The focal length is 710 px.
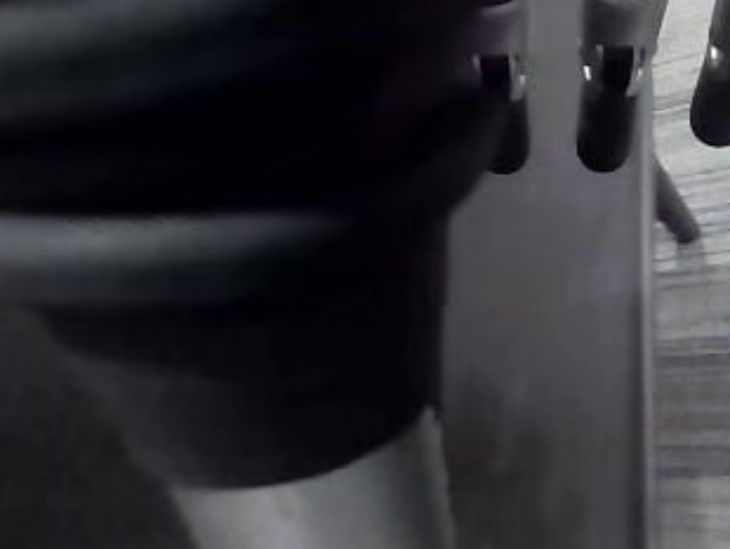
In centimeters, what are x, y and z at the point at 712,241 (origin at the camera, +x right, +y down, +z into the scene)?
(33.2, -3.4, 64.0)

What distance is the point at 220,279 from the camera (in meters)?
0.054

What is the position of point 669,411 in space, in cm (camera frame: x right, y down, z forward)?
(28.7, 12.9, 62.8)

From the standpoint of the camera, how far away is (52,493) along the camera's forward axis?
0.480 feet

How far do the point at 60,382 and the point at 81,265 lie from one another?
10.7cm

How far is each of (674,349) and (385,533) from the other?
2.117 feet

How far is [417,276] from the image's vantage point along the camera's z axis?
0.061 meters

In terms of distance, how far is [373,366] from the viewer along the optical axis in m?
0.061

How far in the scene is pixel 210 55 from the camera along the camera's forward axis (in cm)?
4.7

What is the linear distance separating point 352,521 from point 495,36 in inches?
2.93

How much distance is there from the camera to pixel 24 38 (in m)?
0.047

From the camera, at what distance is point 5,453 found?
0.462ft

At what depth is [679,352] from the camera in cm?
63.6

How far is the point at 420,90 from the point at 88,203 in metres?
0.025

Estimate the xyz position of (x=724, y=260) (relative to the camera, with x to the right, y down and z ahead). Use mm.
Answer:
(339, -16, 629)

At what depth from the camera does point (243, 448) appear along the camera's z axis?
0.063 m

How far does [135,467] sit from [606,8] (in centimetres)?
13.3

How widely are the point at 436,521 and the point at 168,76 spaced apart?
0.173ft
